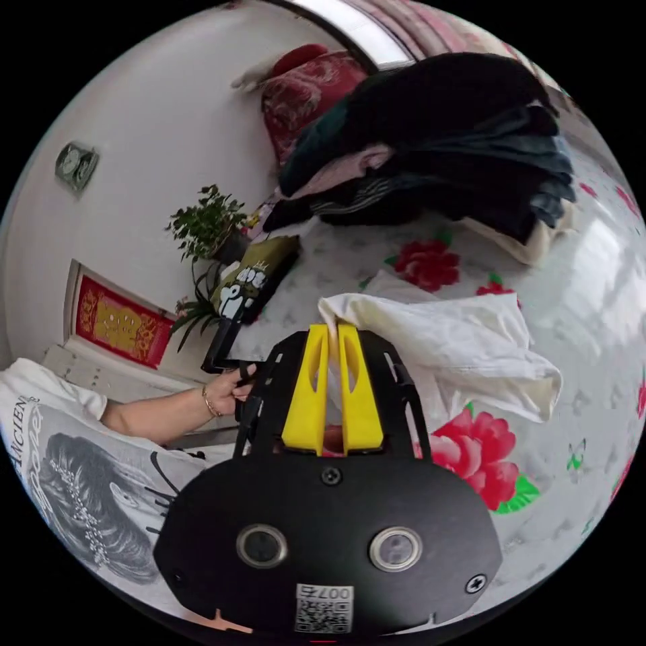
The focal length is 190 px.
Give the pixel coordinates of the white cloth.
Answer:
[444, 343]

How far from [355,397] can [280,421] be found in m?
0.031

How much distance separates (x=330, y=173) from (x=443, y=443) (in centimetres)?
58.0

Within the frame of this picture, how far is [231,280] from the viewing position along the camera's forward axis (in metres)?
0.694

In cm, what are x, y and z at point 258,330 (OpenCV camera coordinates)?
(-23.1, -0.7, 64.4)

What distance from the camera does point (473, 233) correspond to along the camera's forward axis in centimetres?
33.3

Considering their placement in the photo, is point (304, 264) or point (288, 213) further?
point (288, 213)

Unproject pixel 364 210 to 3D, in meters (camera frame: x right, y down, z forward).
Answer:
(0.117, -0.348, 0.475)

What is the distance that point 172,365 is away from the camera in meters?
1.831

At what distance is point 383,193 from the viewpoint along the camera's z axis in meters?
0.382

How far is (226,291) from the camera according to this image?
67.1cm

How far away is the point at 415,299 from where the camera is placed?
1.216ft

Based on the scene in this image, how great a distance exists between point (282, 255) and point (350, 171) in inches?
16.20

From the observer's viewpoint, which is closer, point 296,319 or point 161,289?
point 296,319

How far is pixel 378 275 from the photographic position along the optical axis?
1.474 feet

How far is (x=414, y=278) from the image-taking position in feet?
1.279

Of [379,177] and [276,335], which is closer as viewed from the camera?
[379,177]

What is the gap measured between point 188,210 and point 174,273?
2.277 feet
